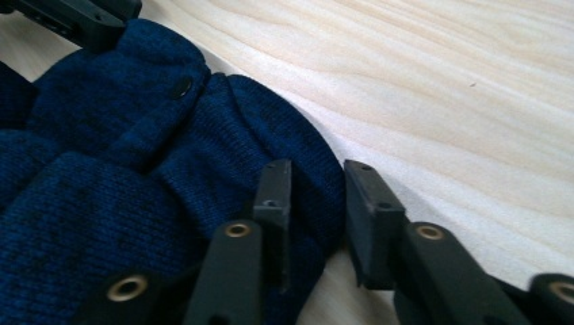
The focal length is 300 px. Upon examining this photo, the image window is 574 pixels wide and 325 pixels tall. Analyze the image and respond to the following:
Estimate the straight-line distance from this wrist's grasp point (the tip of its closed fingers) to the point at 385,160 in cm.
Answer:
3.2

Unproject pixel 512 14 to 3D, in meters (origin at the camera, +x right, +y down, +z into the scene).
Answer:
(0.104, -0.069, 0.135)

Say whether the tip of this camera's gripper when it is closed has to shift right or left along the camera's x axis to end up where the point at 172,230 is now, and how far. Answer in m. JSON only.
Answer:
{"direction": "left", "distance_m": 0.040}

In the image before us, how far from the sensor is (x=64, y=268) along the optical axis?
0.223 feet

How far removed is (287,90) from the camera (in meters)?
0.14

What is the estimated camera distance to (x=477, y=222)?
103 millimetres

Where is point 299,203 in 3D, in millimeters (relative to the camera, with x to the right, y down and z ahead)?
(4, 13, 92)

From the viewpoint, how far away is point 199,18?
17.3cm

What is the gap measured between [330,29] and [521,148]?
0.10m

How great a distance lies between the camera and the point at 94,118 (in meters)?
0.12

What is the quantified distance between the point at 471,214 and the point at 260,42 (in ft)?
0.41

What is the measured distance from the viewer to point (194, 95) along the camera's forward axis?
0.373ft

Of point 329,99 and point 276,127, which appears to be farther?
point 329,99

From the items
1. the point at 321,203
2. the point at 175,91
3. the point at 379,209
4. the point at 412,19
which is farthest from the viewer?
the point at 412,19

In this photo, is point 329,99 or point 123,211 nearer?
point 123,211

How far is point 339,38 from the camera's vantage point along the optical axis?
14.8cm

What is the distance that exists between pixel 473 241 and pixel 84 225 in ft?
0.39

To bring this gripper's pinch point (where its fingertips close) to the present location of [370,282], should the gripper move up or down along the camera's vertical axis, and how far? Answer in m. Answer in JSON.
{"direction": "down", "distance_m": 0.025}

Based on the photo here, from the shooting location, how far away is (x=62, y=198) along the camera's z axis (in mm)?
75

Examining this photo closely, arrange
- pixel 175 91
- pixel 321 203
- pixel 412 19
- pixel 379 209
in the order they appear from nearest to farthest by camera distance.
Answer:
pixel 379 209, pixel 321 203, pixel 175 91, pixel 412 19

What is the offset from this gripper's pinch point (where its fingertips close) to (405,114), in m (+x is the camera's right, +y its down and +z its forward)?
(0.042, -0.027, 0.012)

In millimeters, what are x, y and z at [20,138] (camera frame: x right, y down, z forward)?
(-78, -7, 86)

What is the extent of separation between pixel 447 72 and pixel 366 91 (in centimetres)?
3.6

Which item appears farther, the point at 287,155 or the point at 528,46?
the point at 528,46

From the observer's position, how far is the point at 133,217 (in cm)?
7.8

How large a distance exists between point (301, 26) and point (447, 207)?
11.4 cm

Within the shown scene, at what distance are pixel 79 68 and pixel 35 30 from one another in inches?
3.81
